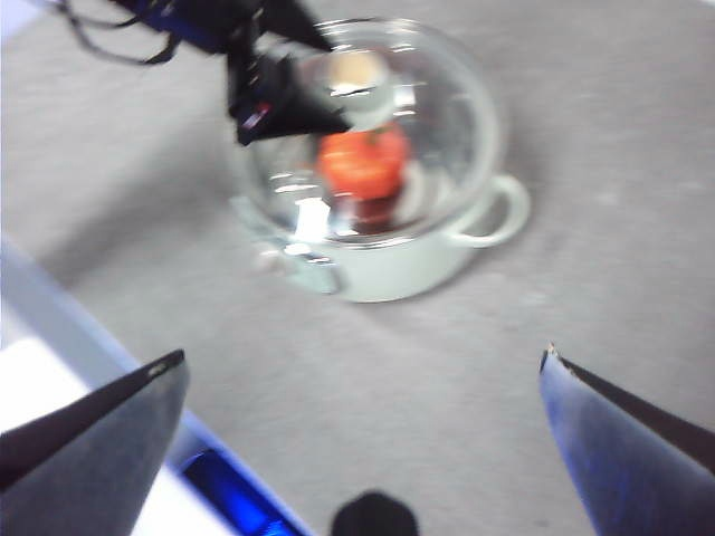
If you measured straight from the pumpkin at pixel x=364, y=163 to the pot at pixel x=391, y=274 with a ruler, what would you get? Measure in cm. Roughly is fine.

~11cm

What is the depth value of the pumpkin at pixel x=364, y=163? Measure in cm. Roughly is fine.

~45cm

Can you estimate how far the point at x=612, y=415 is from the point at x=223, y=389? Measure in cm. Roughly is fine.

~43cm

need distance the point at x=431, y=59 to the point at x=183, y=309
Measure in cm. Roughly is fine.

~34cm

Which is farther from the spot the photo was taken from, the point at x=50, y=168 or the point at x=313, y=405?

the point at x=50, y=168

